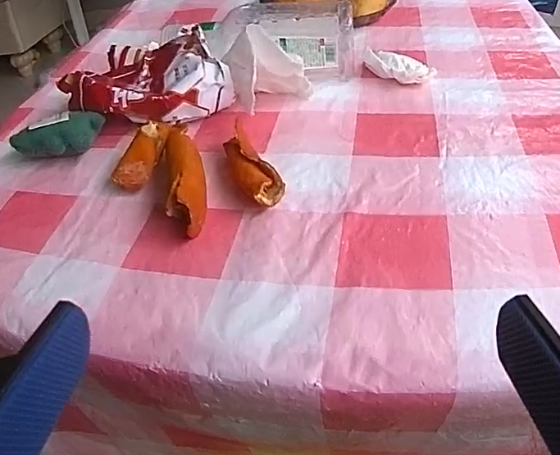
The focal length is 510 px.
Please report the distance between the lens and the point at <198, 112>. Report lengths in m. 0.343 m.
Give the depth of the point at <265, 41> relative to the camera. Report lengths in m. 0.322 m.
How far is the point at <515, 216> from where the picture was taken (m)? 0.248 m.
